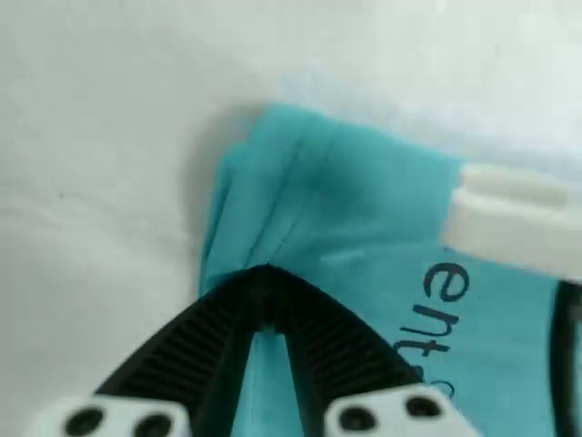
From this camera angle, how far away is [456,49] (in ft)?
0.313

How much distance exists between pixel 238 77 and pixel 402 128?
4.2 cm

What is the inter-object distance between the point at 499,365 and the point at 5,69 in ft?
0.517

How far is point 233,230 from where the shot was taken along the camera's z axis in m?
0.113

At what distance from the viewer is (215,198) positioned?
0.357 ft

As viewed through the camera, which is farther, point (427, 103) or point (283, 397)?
point (283, 397)

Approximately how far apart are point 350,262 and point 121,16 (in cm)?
8.4

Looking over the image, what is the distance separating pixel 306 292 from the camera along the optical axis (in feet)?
0.371

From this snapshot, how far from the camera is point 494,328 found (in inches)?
4.93

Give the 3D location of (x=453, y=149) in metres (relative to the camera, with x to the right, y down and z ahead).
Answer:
(0.042, -0.017, 0.105)

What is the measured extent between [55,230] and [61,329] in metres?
0.033

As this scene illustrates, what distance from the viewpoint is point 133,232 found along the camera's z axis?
0.112 metres

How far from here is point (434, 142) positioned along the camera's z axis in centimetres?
10.4

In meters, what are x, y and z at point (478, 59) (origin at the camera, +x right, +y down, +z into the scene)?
(0.044, -0.037, 0.096)

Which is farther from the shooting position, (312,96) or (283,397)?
(283,397)

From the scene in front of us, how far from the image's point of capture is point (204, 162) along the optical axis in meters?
0.105

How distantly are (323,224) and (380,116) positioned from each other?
0.032 m

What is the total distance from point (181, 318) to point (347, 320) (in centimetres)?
4.2

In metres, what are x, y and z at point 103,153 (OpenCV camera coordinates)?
(-0.047, -0.016, 0.103)

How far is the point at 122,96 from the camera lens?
9.6 centimetres

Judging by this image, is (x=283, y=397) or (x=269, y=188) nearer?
(x=269, y=188)
